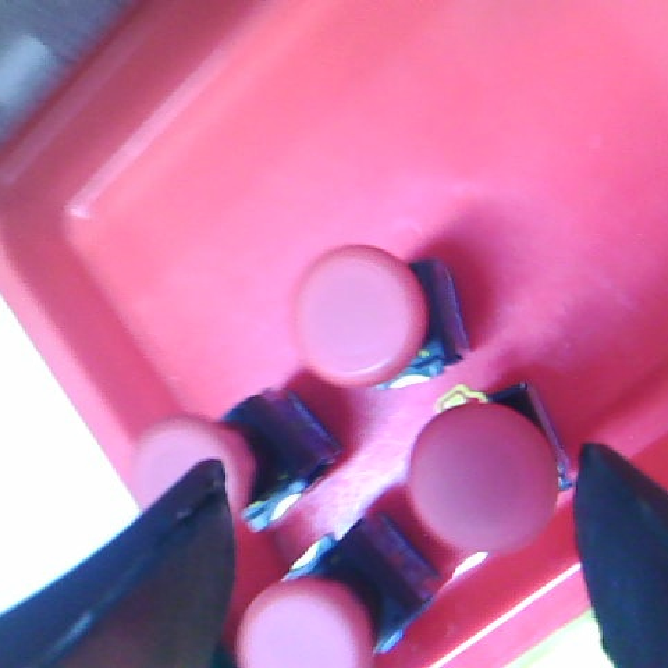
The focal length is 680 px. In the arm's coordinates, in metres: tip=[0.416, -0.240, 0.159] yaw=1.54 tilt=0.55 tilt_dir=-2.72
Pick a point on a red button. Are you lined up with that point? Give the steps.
Red button: at (361, 309)
Spot straight below the gripper: (470, 474)
Gap right in the picture ≈ -0.026 m
Gap up in the picture ≈ 0.042 m
Picture right, in the arm's axes = (cos(yaw), sin(yaw)) = (cos(1.54), sin(1.54)) = (0.031, 1.000)
Picture up, in the arm's axes = (-sin(yaw), cos(yaw)) = (-1.000, 0.031)
Move = gap right * picture right + gap up * picture up = -0.026 * (0.031, 1.000) + 0.042 * (-1.000, 0.031) = (-0.043, -0.025) m
New position = tip + move = (0.416, -0.240) + (-0.043, -0.025) = (0.373, -0.265) m
Distance to move = sqrt((-0.043)^2 + (-0.025)^2) = 0.050 m
Lined up (within 0.02 m)? 0.050 >= 0.02, so no
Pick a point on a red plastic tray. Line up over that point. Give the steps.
Red plastic tray: at (619, 173)
Spot straight below the gripper: (470, 474)
Gap right in the picture ≈ 0.042 m
Gap up in the picture ≈ 0.095 m
Picture right, in the arm's axes = (cos(yaw), sin(yaw)) = (cos(1.54), sin(1.54)) = (0.031, 1.000)
Picture up, in the arm's axes = (-sin(yaw), cos(yaw)) = (-1.000, 0.031)
Move = gap right * picture right + gap up * picture up = 0.042 * (0.031, 1.000) + 0.095 * (-1.000, 0.031) = (-0.094, 0.045) m
New position = tip + move = (0.416, -0.240) + (-0.094, 0.045) = (0.322, -0.195) m
Distance to move = sqrt((-0.094)^2 + 0.045^2) = 0.104 m
Lined up before moving (within 0.02 m)? 0.104 >= 0.02, so no
